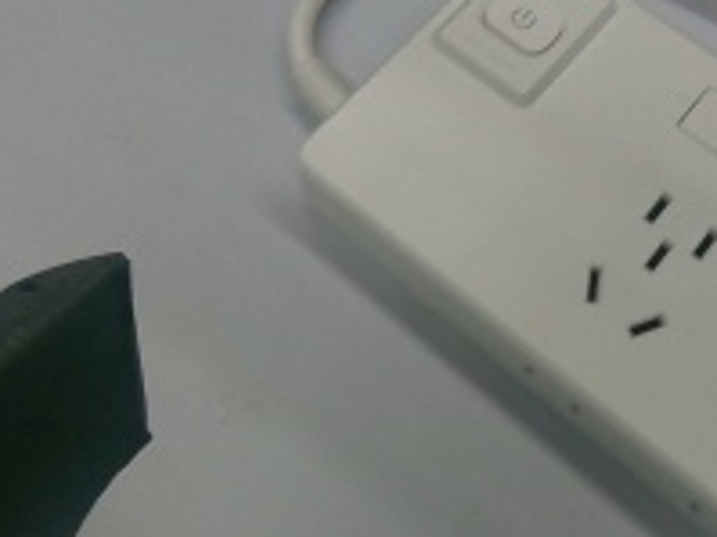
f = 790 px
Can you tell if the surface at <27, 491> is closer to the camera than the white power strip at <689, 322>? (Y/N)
Y
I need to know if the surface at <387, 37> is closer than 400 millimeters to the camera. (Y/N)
Y
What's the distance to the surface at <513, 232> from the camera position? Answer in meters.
0.164
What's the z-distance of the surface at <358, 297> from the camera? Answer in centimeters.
18.7
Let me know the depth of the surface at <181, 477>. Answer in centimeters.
17.8
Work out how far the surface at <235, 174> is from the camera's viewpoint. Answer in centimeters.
20.0
